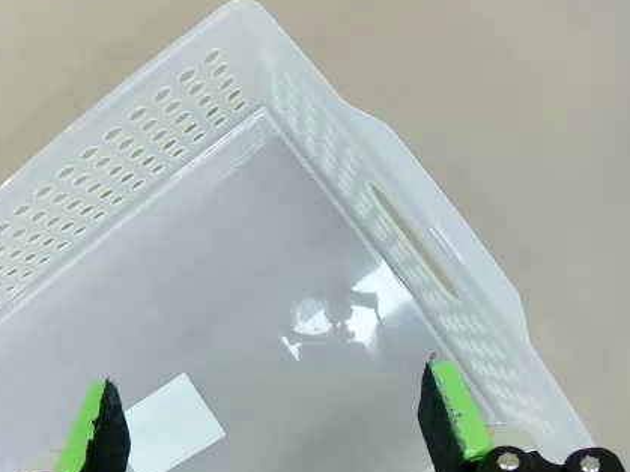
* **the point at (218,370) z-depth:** 0.242 meters
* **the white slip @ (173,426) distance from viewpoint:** 0.239 meters
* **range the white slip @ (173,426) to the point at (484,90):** 0.219 meters
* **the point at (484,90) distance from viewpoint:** 0.253 meters
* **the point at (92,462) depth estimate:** 0.104 meters
